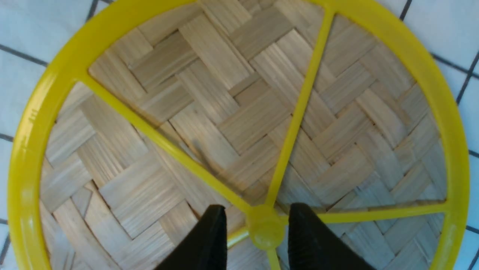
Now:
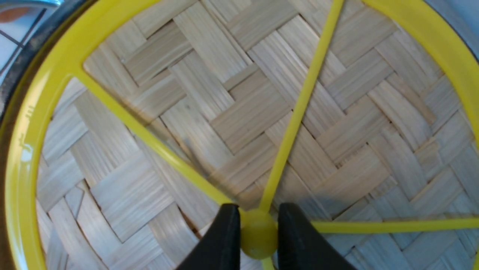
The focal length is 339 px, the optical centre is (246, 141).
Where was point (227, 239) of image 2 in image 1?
on the gripper
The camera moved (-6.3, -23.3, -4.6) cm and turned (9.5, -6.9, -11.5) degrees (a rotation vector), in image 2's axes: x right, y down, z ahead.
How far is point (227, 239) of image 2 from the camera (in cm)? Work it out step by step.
In image 1: it moves with the camera, so can't triangulate
Depth ≈ 9.0 cm
